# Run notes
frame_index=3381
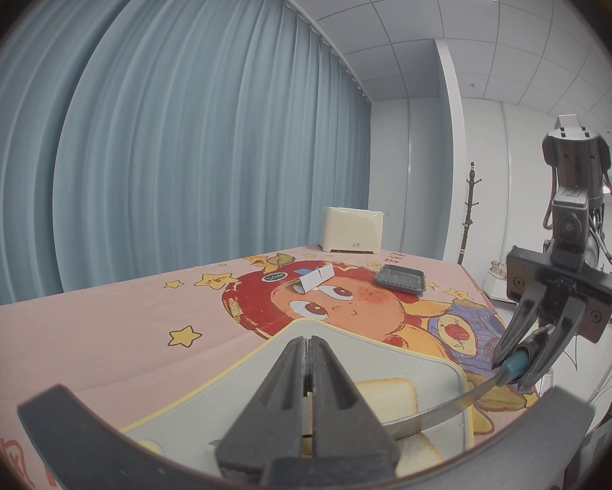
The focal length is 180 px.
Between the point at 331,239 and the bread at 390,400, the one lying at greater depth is the point at 331,239.
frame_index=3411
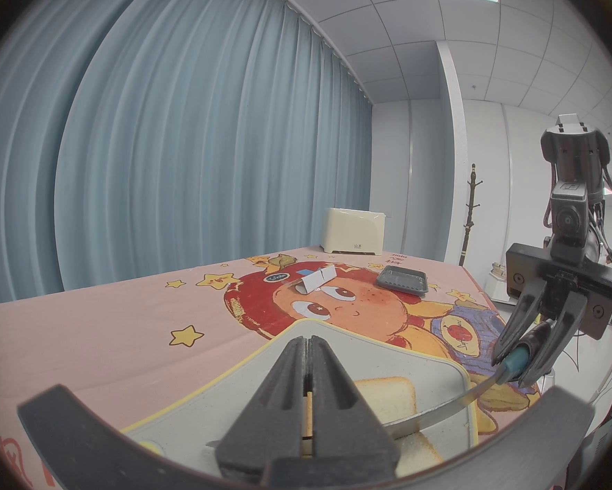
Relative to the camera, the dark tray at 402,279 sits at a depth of 14.5 inches.
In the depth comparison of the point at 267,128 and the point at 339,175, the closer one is the point at 267,128.
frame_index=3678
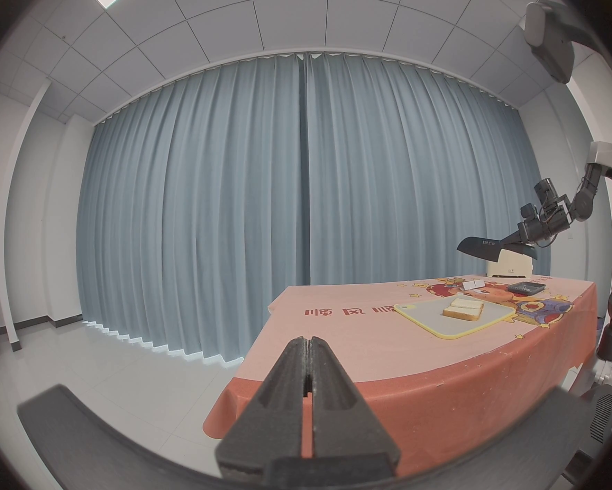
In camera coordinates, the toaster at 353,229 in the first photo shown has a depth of 24.6 inches.
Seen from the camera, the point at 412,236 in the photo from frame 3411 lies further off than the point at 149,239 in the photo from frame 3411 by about 73.0 inches.
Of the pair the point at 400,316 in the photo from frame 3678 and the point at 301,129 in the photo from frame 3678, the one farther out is the point at 301,129 in the photo from frame 3678.
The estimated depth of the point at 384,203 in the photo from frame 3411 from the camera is 104.8 inches.
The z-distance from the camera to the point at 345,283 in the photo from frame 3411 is 14.1 inches.
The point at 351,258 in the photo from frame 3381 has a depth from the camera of 22.1 inches.
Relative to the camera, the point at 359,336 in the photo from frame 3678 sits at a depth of 11.2 inches.
